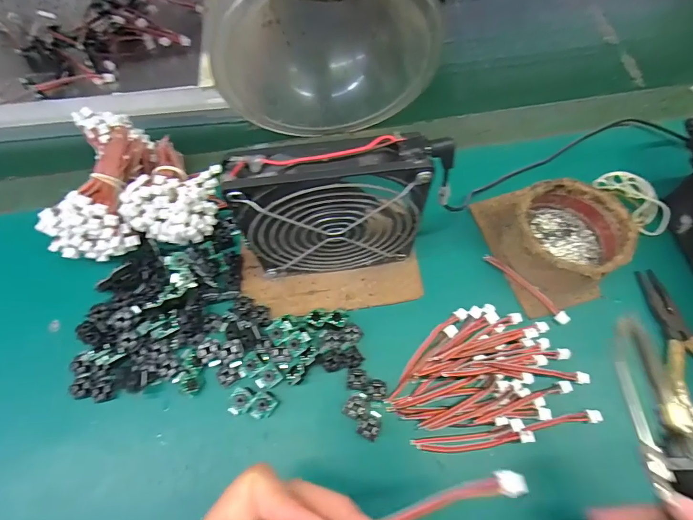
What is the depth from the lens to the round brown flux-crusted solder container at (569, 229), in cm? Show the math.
Edges: (517, 204), (635, 249)
True span across the line of sight ~ 9.9 cm
Span in the image = sqrt((635 - 517)**2 + (249 - 204)**2) = 126 px
Focal length ~ 380 px
Depth = focal length * true span / span in the image = 380 * 9.9 / 126 = 29.9 cm
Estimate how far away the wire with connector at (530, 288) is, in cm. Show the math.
Edges: (488, 255), (568, 322)
True span across the line of sight ~ 8.2 cm
Span in the image = sqrt((568 - 488)**2 + (322 - 255)**2) = 104 px
Depth = focal length * true span / span in the image = 380 * 8.2 / 104 = 30.0 cm
